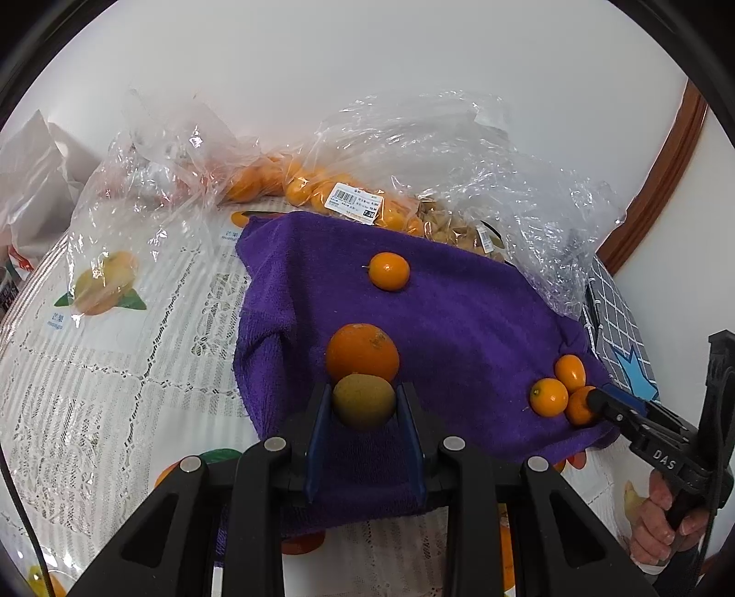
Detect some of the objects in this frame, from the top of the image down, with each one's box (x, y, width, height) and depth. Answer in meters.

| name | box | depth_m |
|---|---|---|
| clear plastic bag | [284, 91, 341, 227] | 0.323 |
| large orange fruit | [259, 156, 26, 40] | 0.287 |
| large orange fruit | [226, 165, 36, 38] | 0.259 |
| large orange fruit | [284, 169, 41, 38] | 0.290 |
| large orange fruit | [310, 174, 49, 40] | 0.292 |
| large orange fruit | [375, 190, 35, 41] | 0.297 |
| purple towel | [234, 212, 377, 322] | 0.232 |
| large orange fruit | [368, 252, 42, 39] | 0.220 |
| large orange fruit | [325, 323, 74, 60] | 0.147 |
| large orange fruit | [554, 354, 32, 40] | 0.219 |
| large orange fruit | [530, 378, 38, 39] | 0.180 |

